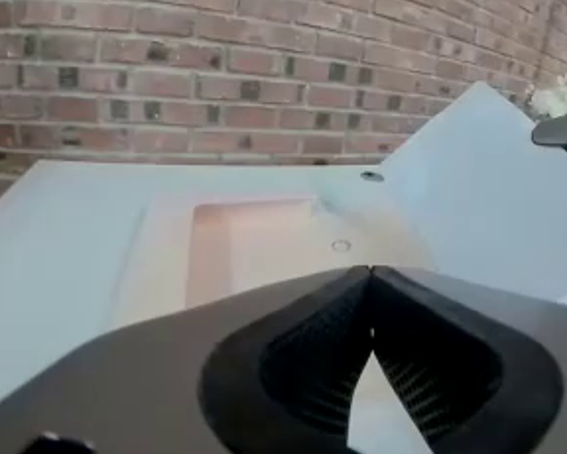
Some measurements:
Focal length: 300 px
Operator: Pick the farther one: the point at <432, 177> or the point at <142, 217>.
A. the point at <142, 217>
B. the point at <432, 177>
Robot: A
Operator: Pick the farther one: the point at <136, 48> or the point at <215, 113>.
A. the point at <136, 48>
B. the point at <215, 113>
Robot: B
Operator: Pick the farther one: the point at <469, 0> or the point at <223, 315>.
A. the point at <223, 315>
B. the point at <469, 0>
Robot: B
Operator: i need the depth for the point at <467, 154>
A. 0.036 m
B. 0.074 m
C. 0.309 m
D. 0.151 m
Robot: C
